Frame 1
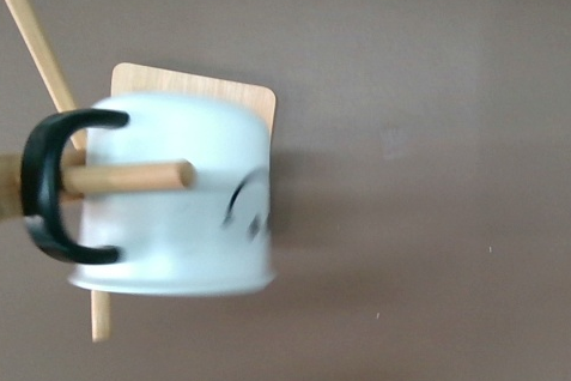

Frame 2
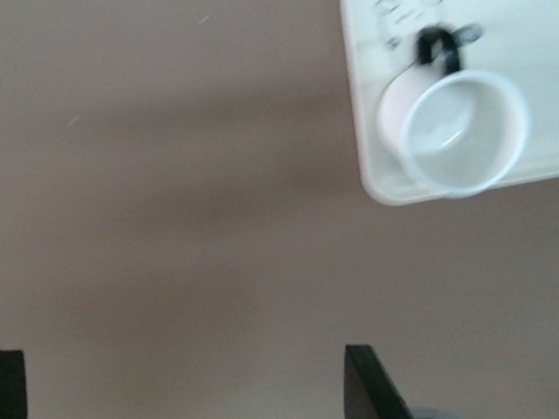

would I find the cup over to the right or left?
Right
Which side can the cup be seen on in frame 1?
Left
